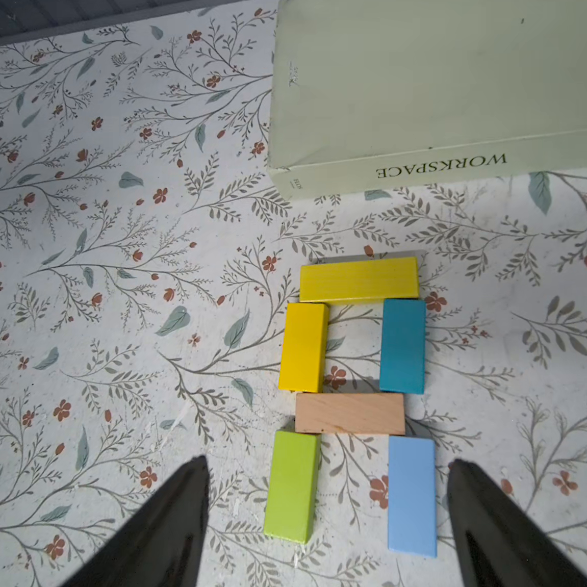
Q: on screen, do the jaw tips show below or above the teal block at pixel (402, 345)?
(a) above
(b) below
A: b
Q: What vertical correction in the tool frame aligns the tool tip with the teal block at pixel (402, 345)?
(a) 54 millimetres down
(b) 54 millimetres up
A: a
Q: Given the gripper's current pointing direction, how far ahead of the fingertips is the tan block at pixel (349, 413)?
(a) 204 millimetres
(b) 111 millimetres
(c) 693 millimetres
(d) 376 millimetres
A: b
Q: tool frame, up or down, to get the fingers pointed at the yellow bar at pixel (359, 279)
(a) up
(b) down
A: b
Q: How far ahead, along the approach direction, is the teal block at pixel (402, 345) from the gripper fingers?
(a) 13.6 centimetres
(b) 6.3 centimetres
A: a
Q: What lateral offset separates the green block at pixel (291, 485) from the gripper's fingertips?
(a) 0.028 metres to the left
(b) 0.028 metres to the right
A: a
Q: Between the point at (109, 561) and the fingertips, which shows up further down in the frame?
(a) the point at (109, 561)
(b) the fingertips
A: a
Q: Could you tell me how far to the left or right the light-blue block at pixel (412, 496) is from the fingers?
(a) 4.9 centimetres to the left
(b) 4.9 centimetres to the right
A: b
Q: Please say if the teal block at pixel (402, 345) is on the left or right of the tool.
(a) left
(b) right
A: b
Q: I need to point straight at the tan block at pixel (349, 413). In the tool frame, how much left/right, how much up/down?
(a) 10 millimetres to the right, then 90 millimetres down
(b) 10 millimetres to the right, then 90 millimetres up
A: a
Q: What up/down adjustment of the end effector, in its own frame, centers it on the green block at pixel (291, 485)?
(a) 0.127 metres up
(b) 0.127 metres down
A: b
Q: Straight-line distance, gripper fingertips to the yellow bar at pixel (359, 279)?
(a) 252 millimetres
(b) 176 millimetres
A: b
